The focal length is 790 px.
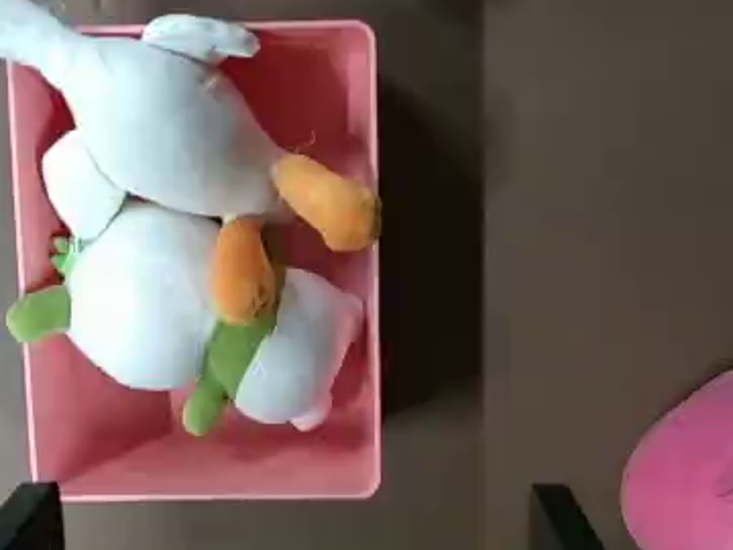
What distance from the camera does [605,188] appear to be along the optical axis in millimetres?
613

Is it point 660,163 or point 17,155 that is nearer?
point 17,155

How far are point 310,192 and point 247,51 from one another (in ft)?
0.33

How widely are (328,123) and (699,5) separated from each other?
29.5 cm

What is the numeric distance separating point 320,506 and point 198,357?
0.20m

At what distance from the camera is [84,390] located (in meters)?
0.58

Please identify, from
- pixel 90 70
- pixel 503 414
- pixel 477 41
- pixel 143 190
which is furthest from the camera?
pixel 503 414

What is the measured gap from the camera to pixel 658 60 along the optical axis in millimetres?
596

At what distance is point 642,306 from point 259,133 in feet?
1.08

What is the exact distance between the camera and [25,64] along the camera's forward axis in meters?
0.48

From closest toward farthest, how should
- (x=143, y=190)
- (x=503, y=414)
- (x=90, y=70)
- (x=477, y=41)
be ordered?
1. (x=90, y=70)
2. (x=143, y=190)
3. (x=477, y=41)
4. (x=503, y=414)

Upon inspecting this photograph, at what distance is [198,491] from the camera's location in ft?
1.78

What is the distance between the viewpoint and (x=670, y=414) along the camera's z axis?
62.4cm

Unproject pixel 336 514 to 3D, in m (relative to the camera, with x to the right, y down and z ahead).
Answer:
(-0.025, 0.194, 0.659)

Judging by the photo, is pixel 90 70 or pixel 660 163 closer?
pixel 90 70

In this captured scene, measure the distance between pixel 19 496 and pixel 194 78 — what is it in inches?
15.81

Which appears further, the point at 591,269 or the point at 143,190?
the point at 591,269

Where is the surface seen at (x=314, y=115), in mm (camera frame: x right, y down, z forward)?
(-40, -122, 594)

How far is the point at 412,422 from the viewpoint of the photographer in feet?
2.12

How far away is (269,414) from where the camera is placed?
55.8cm

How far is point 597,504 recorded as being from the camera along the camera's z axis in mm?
658

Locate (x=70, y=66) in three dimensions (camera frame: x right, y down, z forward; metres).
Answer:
(-0.185, -0.130, 0.476)

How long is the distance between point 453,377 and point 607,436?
13.4 cm
